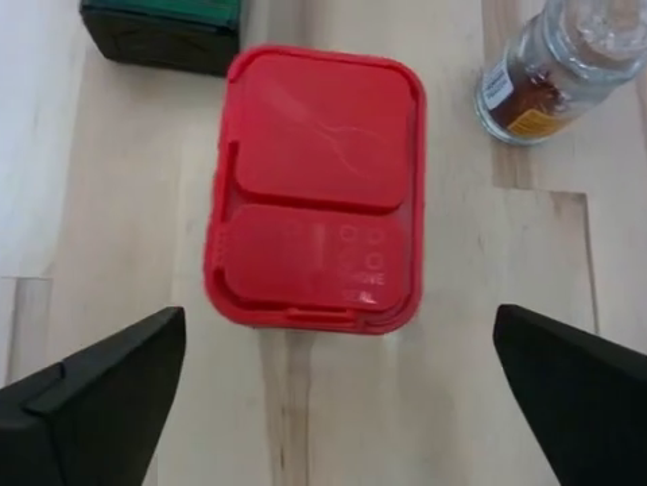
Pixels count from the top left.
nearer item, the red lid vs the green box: the red lid
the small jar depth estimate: 14 centimeters
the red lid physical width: 5 centimeters
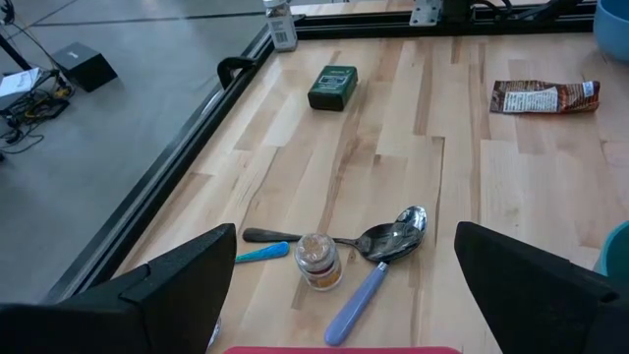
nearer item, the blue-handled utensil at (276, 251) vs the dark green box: the blue-handled utensil
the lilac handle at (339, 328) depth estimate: 29 centimeters
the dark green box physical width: 7 centimeters
